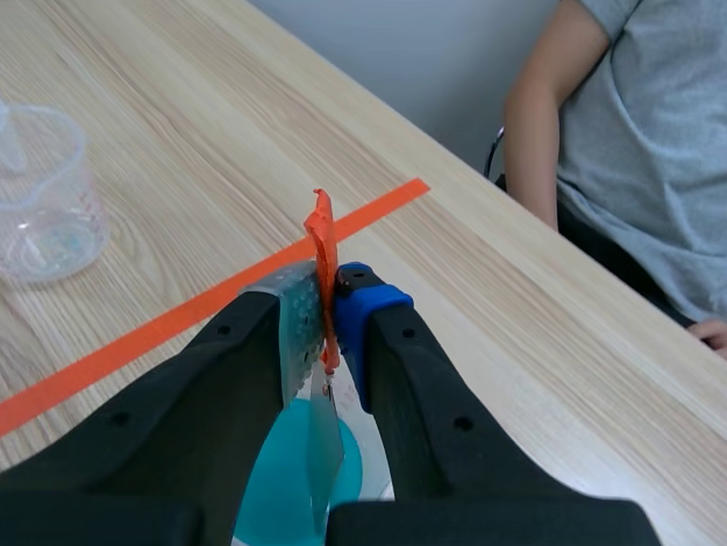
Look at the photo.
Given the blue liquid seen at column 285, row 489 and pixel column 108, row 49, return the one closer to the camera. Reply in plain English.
Between the blue liquid seen at column 285, row 489 and pixel column 108, row 49, the one closer to the camera is the blue liquid seen at column 285, row 489.

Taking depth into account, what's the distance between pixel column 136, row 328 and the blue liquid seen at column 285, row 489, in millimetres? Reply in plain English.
Straight-line distance, pixel column 136, row 328 to the blue liquid seen at column 285, row 489: 151 mm.

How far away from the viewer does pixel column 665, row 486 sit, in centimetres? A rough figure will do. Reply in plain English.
Pixel column 665, row 486 sits 30 cm from the camera.

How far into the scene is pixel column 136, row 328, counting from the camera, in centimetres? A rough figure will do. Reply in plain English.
Pixel column 136, row 328 sits 31 cm from the camera.

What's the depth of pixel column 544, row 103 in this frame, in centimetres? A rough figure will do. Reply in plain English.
The range from the camera to pixel column 544, row 103 is 65 cm.

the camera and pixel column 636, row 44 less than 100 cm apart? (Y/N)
Y

